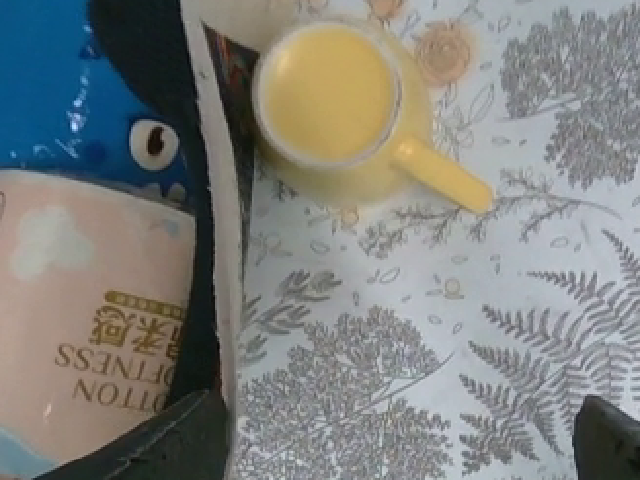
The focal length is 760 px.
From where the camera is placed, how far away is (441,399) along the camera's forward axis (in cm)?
38.8

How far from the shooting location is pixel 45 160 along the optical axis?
297 millimetres

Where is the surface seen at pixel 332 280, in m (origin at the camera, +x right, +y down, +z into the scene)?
(0.007, 0.021, 0.393)

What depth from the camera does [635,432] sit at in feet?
0.358

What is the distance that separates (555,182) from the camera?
1.238ft

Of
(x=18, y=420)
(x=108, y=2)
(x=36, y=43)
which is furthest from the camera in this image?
(x=36, y=43)

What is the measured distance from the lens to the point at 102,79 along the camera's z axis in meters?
0.297

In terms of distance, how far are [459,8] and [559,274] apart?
14.1 cm

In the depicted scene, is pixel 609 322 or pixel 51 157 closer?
pixel 51 157

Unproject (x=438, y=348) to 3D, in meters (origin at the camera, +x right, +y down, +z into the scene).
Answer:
(0.061, 0.056, 0.387)

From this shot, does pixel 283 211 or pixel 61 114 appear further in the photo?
pixel 283 211

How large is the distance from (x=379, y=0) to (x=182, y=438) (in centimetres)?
30.8

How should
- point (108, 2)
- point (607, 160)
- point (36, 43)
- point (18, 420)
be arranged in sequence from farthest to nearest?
point (607, 160) > point (36, 43) > point (18, 420) > point (108, 2)

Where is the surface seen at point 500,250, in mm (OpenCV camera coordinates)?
(92, 6, 382)

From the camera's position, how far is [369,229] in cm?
39.0

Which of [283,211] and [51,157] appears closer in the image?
[51,157]

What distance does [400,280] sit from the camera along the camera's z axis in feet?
1.275

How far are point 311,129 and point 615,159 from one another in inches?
6.83

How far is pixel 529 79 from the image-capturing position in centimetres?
37.8

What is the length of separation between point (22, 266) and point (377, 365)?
0.186 metres

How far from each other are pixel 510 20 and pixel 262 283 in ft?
0.595

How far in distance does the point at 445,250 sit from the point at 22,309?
20.3 cm

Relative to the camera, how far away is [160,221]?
284 mm
